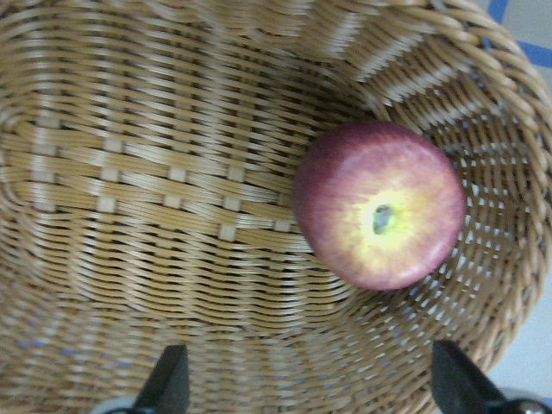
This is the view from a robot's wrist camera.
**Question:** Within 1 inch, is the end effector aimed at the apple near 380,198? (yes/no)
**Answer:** no

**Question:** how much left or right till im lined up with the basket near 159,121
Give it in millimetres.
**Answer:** For the basket near 159,121: 74 millimetres left.

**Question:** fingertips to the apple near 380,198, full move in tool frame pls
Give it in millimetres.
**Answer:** Move the gripper 31 millimetres right, 60 millimetres up and 15 millimetres forward.

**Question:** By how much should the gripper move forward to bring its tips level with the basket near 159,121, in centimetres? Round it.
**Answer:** It's 6 centimetres.

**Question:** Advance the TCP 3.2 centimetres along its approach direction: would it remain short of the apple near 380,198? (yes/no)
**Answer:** no

